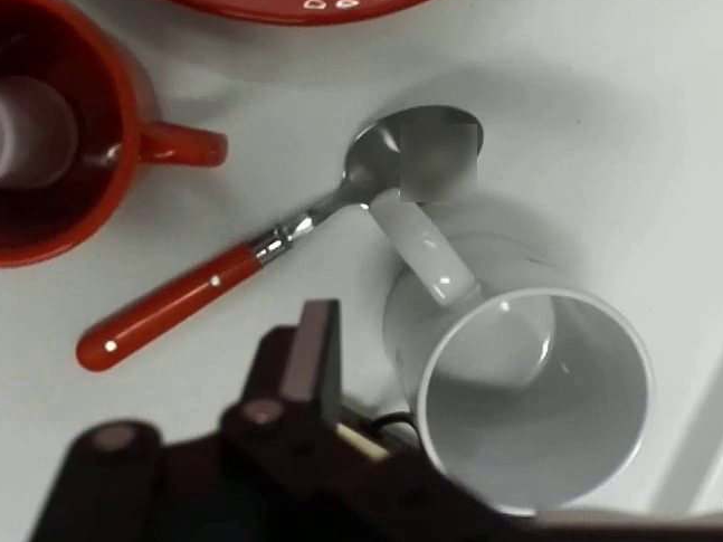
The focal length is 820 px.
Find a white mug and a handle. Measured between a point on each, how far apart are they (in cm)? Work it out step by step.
White mug: pixel (521, 358), depth ≈ 37.6 cm
Handle: pixel (153, 315), depth ≈ 33.7 cm
Difference across the image ≈ 15.8 cm
Depth difference = 37.6 - 33.7 = 3.9 cm
Distance = √(difference across the image² + depth difference²) = √(15.8² + 3.9²) = 16.3 cm
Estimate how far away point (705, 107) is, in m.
0.369
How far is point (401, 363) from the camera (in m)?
0.312
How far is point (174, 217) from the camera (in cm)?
34.4
